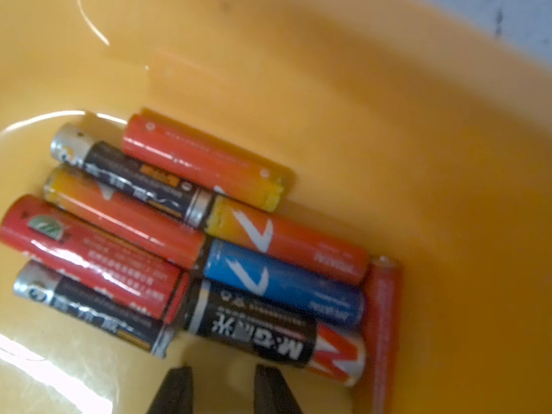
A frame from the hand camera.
distance camera to the surface at column 132, row 269: 3 inches
Distance (the surface at column 71, row 70, the surface at column 109, row 363): 3 inches
depth reading for the surface at column 228, row 339: 3 inches
the surface at column 362, row 284 observed depth: 4 inches
camera-to-surface at column 109, row 363 distance: 4 inches
